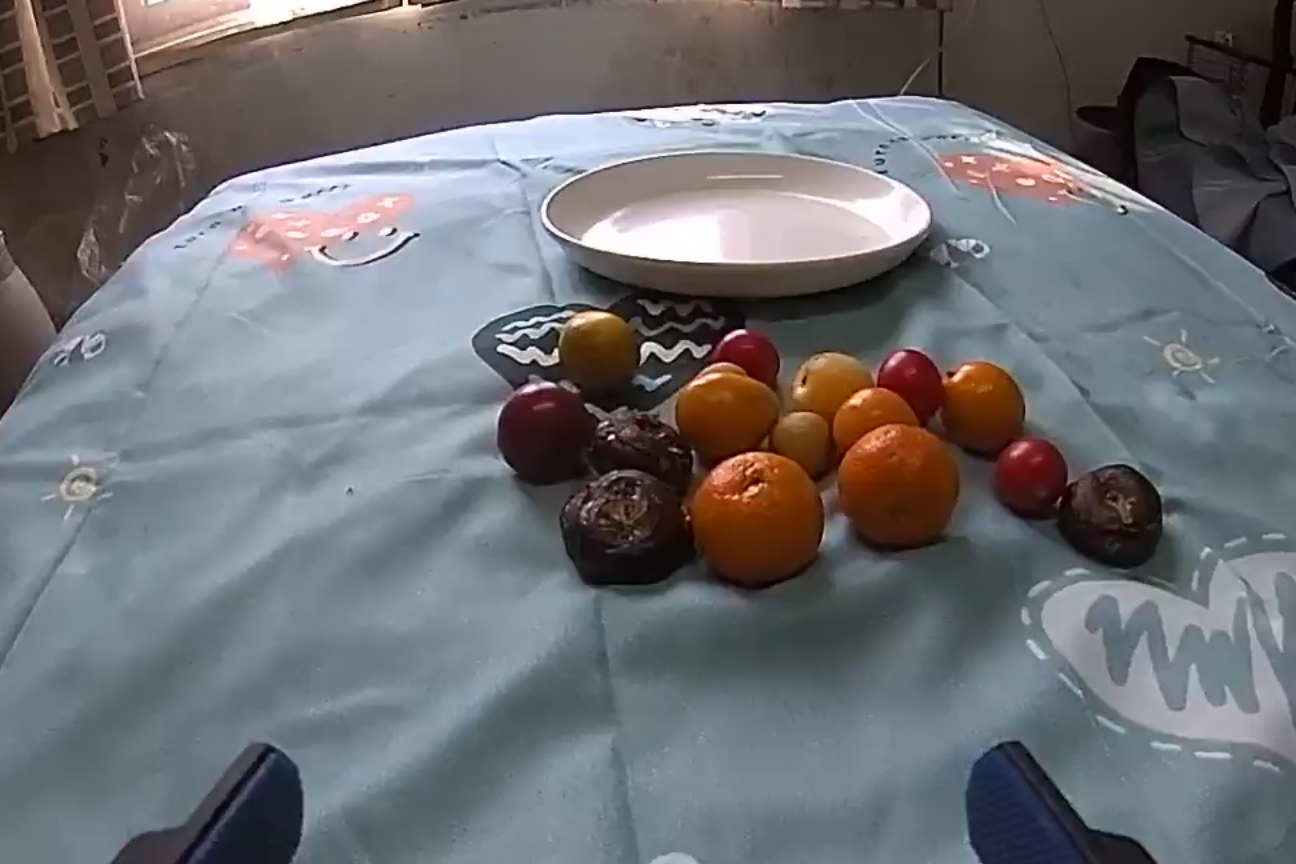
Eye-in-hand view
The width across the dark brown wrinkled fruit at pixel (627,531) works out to 4 centimetres.
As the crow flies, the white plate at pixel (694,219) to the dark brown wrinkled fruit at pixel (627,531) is 34 centimetres.
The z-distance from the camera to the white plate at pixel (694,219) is 55 centimetres.
